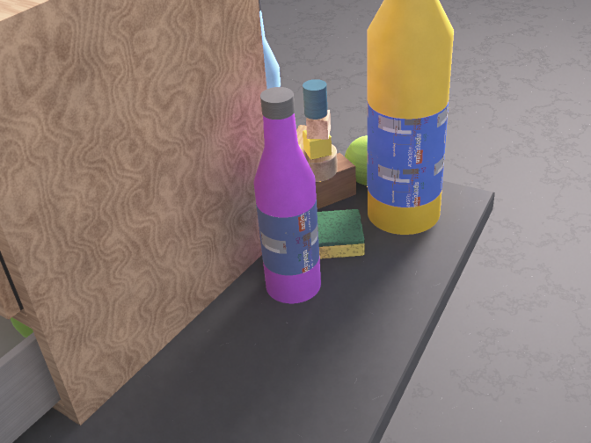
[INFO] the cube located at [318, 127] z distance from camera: 83.1 centimetres
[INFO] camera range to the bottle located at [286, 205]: 69.0 centimetres
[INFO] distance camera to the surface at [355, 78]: 263.8 centimetres
